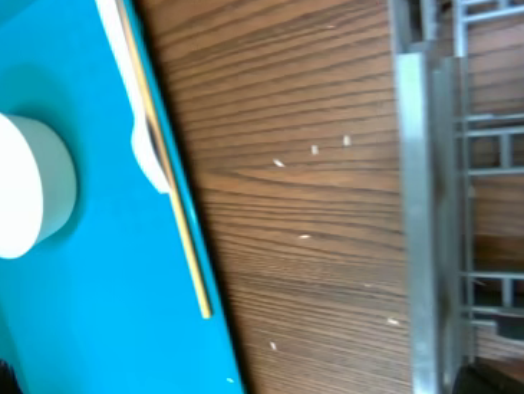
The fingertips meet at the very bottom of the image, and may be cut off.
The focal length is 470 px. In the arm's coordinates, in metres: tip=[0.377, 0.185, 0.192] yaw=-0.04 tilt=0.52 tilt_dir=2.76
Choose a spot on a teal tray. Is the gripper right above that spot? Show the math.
Teal tray: pixel (105, 340)
Where the gripper would land: (402, 199)
Error right in the image ≈ -0.239 m
Error up in the image ≈ -0.157 m
Image right, in the arm's axes = (cos(yaw), sin(yaw)) = (cos(-0.04), sin(-0.04)) = (0.999, -0.040)
Image up, in the arm's axes = (-sin(yaw), cos(yaw)) = (0.040, 0.999)
Move = error right × image right + error up × image up = -0.239 × (0.999, -0.040) + (-0.157) × (0.040, 0.999) = (-0.245, -0.147) m
Target = tip + move = (0.377, 0.185) + (-0.245, -0.147) = (0.132, 0.038) m
Distance to move = √((-0.245)² + (-0.147)²) = 0.286 m
Lined up (within 0.02 m)? 0.286 ≥ 0.02, so no
